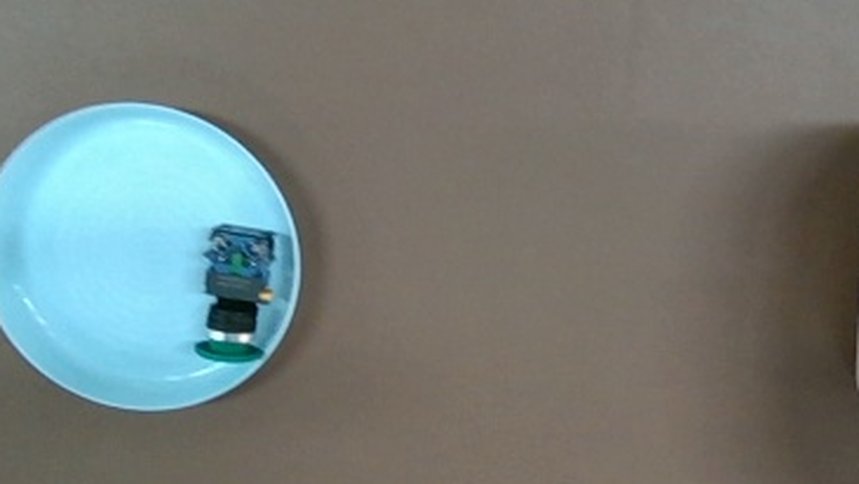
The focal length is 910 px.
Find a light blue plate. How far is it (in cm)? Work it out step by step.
Position in the image: (104, 210)
Endpoints: (139, 104), (139, 409)
Apparent size = 409 - 104 = 305 px
Real size ≈ 18.3 cm
Depth = focal length * real size / apparent size = 910 * 18.3 / 305 = 54.6 cm
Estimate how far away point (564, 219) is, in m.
0.56
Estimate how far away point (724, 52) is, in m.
0.55
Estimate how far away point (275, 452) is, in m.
0.57
